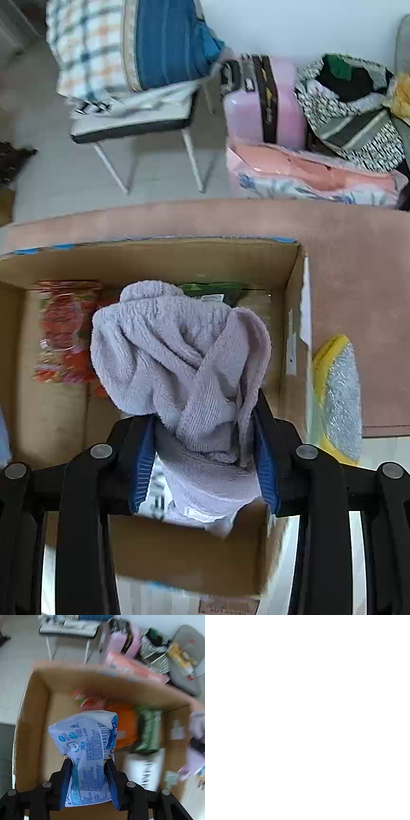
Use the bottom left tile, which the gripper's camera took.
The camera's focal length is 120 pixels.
Say the depth of point (122, 775).
roughly 8.5 cm
I need to know which of point (174, 743) and the blue packet near (88, 754) is farther from the camera.
point (174, 743)
For the log: distance between point (153, 778) and the blue packet near (88, 754)?
roughly 21.7 cm
Distance from point (35, 658) to point (180, 760)?
roughly 144.2 cm
How far is point (35, 658) from where the picture was taken?
roughly 104.5 cm
Which one's nearer, point (153, 778) or point (76, 791)?
point (76, 791)
